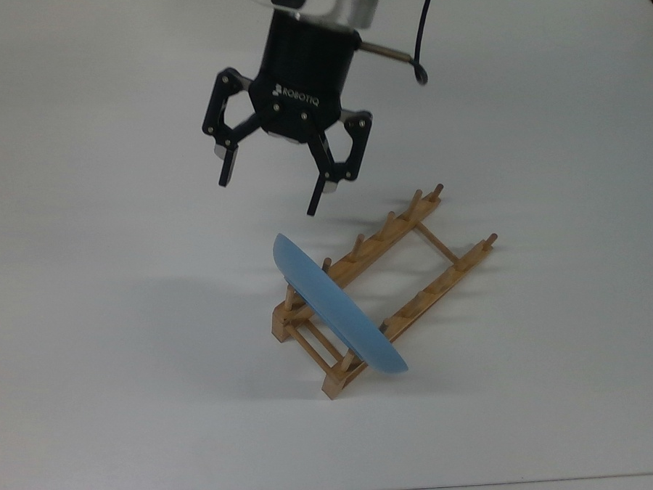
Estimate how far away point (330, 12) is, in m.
0.497
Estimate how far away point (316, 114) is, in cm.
55.9
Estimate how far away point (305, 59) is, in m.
0.518
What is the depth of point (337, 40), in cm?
51.5
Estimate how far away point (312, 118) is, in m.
0.553
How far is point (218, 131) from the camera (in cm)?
58.4
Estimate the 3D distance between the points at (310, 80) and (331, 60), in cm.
2.3
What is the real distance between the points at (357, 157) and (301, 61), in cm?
10.0
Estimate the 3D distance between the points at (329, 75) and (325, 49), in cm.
2.3
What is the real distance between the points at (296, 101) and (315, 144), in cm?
4.1
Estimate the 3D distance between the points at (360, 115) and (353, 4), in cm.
9.7
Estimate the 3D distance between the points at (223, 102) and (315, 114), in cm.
8.2
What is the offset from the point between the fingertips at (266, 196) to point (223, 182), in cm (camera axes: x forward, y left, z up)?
-0.6, 4.0, 1.3
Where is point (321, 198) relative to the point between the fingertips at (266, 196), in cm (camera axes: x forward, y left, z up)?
-1.5, -5.0, -0.3
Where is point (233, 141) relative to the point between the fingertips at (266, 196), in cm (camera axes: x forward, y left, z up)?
-2.8, 2.9, 4.8
